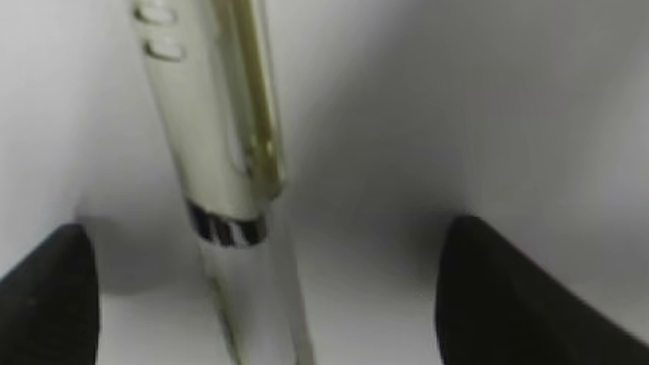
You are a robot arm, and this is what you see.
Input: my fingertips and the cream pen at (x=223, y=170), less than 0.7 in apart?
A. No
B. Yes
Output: A
